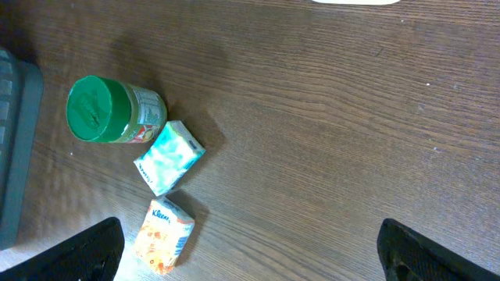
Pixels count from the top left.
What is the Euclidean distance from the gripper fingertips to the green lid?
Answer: about 22.0 cm
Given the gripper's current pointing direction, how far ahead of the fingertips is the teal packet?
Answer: about 17.2 cm
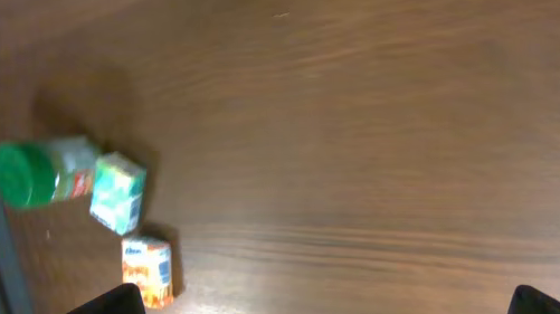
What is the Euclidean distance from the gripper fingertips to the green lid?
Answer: about 39.2 cm
